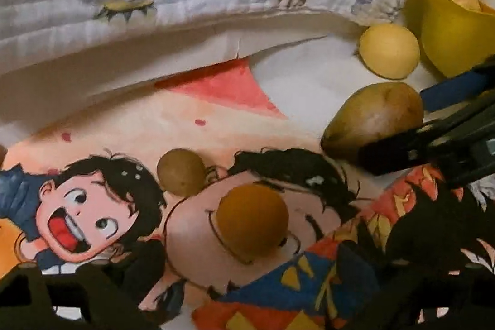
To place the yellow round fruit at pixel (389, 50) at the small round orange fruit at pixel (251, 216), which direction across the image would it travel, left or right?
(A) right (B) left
B

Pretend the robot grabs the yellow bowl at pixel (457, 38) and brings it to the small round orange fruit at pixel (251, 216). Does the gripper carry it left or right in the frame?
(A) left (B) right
A

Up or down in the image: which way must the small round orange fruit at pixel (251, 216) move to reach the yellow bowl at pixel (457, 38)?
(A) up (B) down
A

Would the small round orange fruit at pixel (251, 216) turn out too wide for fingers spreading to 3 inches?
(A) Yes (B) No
B

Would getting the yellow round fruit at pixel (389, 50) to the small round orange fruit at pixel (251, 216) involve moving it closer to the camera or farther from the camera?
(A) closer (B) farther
A

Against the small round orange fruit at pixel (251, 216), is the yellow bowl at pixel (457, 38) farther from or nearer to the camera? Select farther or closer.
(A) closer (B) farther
B

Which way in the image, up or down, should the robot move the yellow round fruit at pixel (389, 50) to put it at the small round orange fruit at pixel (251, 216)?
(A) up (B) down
B

